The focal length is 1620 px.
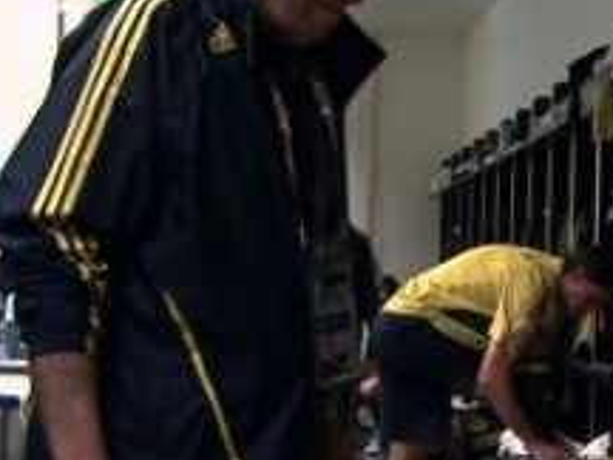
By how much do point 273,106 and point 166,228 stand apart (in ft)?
0.60

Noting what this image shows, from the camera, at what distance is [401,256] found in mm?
10870

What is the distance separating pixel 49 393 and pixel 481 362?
3.59 meters

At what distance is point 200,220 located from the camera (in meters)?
1.56

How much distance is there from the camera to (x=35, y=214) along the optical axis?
1508mm

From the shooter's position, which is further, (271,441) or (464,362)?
(464,362)

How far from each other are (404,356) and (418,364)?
0.06 metres

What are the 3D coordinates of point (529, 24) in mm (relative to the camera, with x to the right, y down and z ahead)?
(1177, -1085, 8550)

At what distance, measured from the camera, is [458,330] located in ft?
16.4

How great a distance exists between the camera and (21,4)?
10047 mm

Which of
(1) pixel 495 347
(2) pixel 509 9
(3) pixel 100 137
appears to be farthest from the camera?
(2) pixel 509 9

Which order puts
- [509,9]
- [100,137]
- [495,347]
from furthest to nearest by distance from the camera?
[509,9] → [495,347] → [100,137]

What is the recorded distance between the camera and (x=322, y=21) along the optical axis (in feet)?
5.40

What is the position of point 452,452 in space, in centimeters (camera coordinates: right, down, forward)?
(56, 86, 618)

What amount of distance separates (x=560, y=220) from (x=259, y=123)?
4602 millimetres

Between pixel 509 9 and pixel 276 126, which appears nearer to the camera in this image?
pixel 276 126

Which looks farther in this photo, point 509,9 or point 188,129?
point 509,9

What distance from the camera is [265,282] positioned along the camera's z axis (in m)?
1.58

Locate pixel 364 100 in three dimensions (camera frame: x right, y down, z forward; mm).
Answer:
(393, -862, 10886)

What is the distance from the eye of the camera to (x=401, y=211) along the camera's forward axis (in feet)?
35.8

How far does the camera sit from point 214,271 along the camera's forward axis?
5.11 feet

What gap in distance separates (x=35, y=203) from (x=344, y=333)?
1.22ft

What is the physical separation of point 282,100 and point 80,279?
295mm
